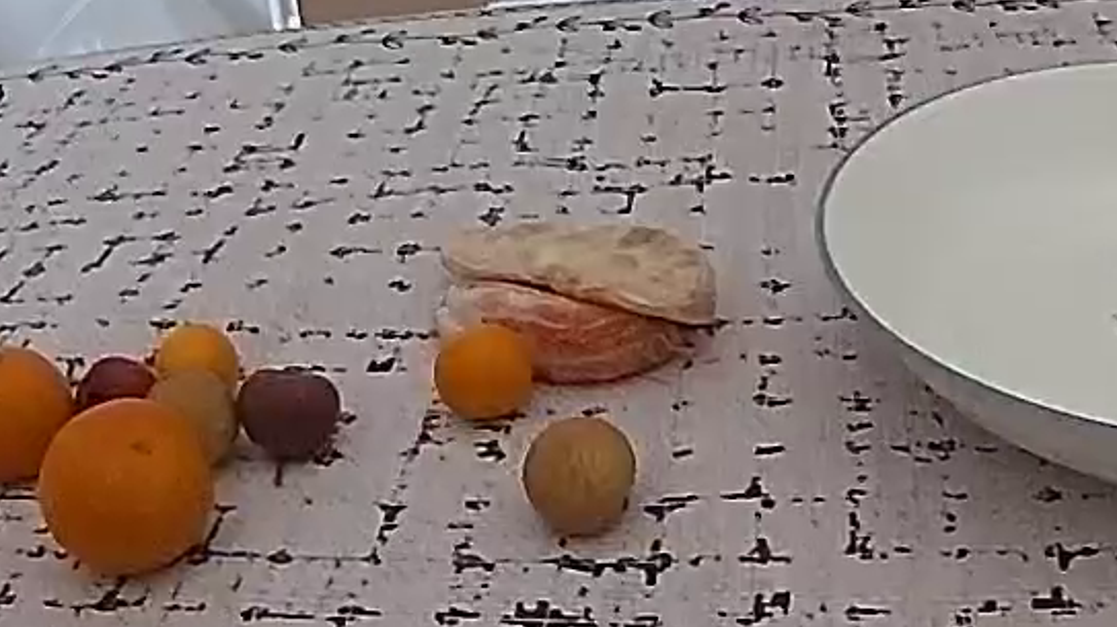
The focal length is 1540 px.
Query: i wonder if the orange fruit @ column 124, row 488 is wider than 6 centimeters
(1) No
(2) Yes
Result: 1
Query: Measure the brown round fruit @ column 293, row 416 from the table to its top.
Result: 1.7 centimeters
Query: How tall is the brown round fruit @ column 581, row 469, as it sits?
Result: 1.9 centimeters
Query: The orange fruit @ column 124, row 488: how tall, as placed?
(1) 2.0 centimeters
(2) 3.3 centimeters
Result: 2
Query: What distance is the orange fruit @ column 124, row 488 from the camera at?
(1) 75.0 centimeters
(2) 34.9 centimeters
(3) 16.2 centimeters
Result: 2
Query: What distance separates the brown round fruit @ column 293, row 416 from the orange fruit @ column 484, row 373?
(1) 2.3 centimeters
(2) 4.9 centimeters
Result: 2
